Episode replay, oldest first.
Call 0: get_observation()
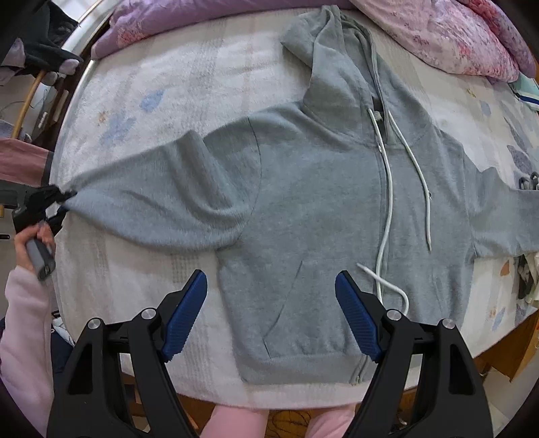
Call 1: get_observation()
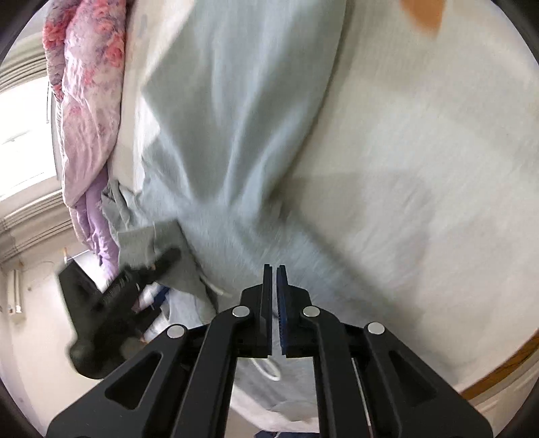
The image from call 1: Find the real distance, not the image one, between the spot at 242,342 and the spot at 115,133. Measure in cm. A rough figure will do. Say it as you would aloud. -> fifty-one centimetres
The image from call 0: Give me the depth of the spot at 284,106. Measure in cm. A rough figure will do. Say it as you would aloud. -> thirty-two centimetres
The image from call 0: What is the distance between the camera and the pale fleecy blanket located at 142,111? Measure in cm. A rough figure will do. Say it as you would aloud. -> thirty-six centimetres
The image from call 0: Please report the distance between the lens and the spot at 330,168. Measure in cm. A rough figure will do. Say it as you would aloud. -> thirty-one centimetres
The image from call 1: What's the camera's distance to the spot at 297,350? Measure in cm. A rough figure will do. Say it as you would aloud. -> seven centimetres
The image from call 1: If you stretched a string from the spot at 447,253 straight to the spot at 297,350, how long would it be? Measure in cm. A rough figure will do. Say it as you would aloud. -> ten centimetres
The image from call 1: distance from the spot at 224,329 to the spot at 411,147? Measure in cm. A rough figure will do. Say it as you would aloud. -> thirteen centimetres
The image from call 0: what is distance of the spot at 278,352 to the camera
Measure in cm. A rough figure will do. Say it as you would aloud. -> twenty-nine centimetres
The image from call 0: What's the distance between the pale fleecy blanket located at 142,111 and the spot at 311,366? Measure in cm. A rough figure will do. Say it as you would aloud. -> sixty-two centimetres
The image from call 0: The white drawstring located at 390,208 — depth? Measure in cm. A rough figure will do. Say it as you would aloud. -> thirty centimetres
